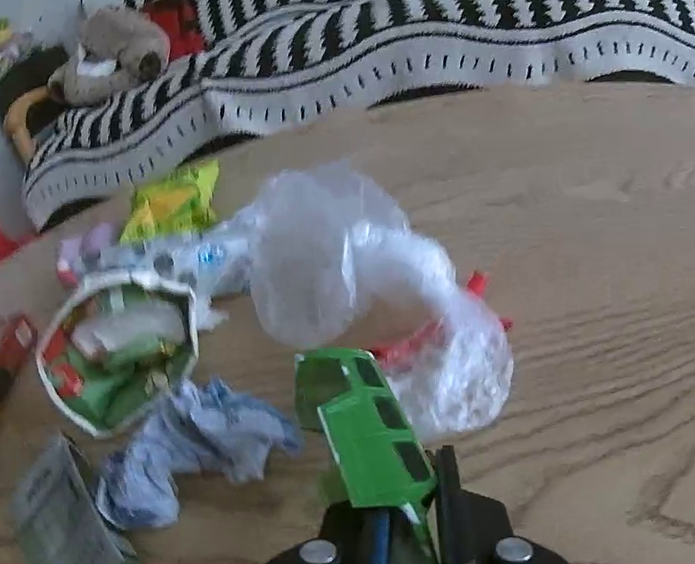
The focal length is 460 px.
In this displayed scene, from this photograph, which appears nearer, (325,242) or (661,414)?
(661,414)

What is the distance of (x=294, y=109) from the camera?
2.741ft

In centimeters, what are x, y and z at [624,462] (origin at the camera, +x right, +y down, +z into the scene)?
(9.3, 5.9, 12.4)

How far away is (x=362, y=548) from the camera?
0.258 feet

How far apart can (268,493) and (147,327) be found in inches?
3.82

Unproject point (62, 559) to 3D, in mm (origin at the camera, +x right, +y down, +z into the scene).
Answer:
(-132, 112, 144)

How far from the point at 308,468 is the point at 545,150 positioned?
256 millimetres

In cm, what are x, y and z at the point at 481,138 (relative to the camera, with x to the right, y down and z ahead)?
(9.6, -11.1, 32.1)

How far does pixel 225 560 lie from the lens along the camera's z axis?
0.461 ft

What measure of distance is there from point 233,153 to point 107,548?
1.241ft

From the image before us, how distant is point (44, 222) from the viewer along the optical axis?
39.47 inches

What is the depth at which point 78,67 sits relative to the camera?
40.43 inches

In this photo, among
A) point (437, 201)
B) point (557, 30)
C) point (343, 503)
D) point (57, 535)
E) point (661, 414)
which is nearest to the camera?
point (343, 503)

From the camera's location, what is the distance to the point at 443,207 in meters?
0.262

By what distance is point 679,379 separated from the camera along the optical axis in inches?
5.44

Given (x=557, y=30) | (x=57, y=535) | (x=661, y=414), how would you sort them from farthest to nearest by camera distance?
(x=557, y=30) > (x=57, y=535) > (x=661, y=414)

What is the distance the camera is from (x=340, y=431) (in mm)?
111

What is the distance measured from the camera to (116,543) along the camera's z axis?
14.1cm

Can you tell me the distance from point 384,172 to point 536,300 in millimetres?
163

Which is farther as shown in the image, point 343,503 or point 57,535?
point 57,535

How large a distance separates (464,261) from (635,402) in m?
0.110

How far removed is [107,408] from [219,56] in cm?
86.7
